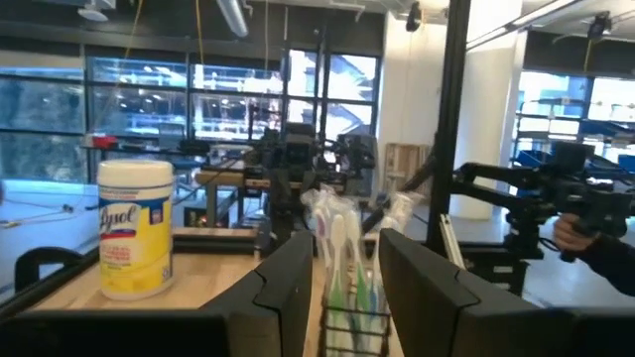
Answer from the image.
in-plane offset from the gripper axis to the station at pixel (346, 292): 1.8 centimeters to the right and 16.9 centimeters down
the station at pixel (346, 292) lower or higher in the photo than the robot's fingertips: lower
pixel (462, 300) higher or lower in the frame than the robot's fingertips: lower
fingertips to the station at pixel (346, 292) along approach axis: 18.0 centimeters
